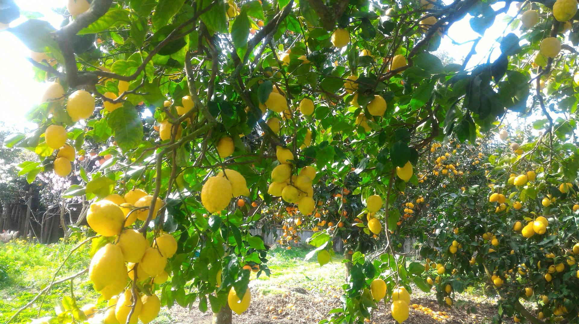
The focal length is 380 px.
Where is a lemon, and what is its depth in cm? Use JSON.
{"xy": [107, 266], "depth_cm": 63.7}
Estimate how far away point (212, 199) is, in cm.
79.4
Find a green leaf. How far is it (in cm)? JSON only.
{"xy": [107, 21], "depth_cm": 76.7}
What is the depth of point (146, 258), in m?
0.709
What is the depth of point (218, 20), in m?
0.821
